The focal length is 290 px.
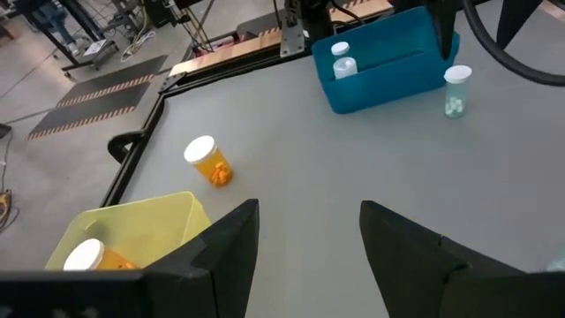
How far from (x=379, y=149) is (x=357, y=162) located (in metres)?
0.034

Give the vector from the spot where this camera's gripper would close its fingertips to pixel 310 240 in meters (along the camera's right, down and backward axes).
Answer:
(0.019, 0.072, -0.223)

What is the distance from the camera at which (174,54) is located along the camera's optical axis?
3271 millimetres

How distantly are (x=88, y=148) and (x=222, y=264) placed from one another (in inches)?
121.10

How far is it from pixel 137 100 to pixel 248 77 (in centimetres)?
265.5

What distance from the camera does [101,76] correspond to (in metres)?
3.614

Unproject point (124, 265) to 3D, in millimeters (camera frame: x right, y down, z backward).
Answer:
(-211, 136, -373)

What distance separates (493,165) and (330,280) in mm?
220

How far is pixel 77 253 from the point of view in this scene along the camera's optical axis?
1.130ft

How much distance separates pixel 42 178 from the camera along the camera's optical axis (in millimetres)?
2526

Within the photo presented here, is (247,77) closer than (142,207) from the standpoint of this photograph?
No

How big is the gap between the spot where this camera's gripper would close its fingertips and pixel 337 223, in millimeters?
236

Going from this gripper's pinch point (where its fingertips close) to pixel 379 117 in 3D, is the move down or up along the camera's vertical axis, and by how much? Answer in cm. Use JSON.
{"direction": "up", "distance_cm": 8.3}

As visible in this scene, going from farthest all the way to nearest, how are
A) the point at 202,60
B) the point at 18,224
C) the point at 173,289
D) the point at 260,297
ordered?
the point at 18,224 > the point at 202,60 > the point at 260,297 > the point at 173,289

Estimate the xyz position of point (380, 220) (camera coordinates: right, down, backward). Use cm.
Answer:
(2.9, 1.8, -8.8)

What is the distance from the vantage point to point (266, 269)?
0.328 metres

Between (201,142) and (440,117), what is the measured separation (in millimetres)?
327

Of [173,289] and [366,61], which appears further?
[366,61]

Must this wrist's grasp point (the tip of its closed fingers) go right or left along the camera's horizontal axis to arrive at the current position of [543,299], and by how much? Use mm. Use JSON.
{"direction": "right", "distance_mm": 25}

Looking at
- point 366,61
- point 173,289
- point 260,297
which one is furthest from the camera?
point 366,61

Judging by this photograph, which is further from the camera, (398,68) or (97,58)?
(97,58)

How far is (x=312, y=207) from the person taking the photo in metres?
0.359

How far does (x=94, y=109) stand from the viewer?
119.97 inches

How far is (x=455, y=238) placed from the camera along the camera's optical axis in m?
0.283

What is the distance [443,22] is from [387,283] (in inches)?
10.20

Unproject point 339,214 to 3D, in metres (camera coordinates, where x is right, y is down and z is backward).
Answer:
(0.065, 0.062, -0.341)

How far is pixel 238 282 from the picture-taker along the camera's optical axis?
7.7 centimetres
